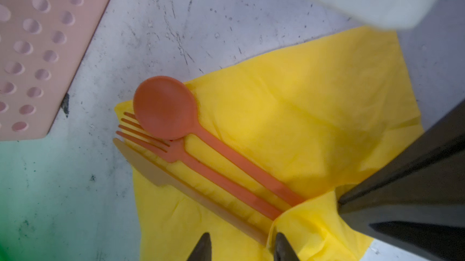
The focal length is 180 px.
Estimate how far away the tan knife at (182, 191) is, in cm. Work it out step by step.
Real size ≈ 13.3 cm
Edge pixels: (119, 150), (265, 245)
Apparent size = √((265 - 119)² + (245 - 150)²) = 174 px
Depth = focal length · real size / apparent size = 180 · 13.3 / 174 = 13.8 cm
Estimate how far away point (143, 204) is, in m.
0.147
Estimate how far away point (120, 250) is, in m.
0.157
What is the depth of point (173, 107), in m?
0.129
